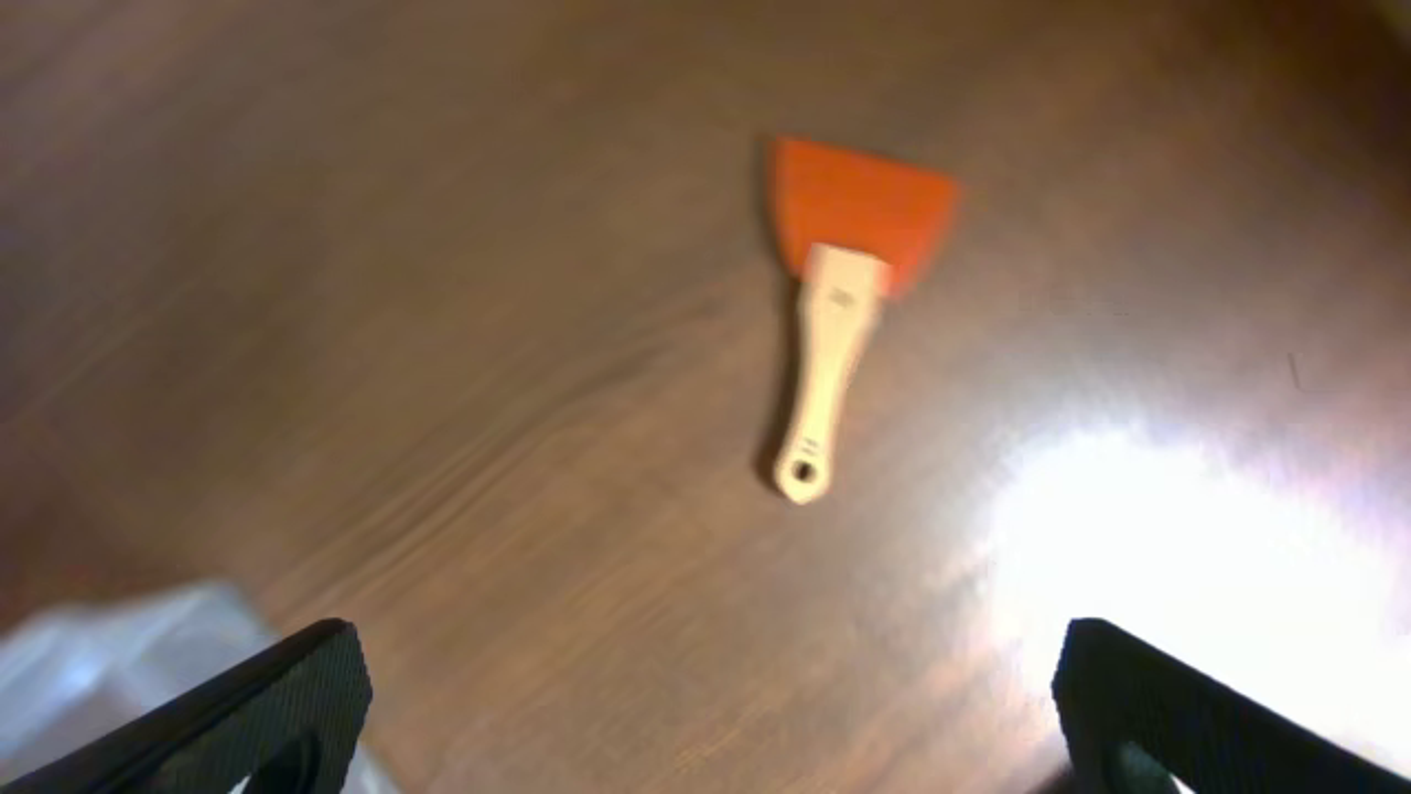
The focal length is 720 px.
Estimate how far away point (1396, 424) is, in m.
0.386
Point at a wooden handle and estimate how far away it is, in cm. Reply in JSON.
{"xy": [845, 285], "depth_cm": 36.0}
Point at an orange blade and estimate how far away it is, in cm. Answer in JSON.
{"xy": [860, 201], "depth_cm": 36.9}
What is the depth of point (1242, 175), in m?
0.383
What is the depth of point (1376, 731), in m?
0.387
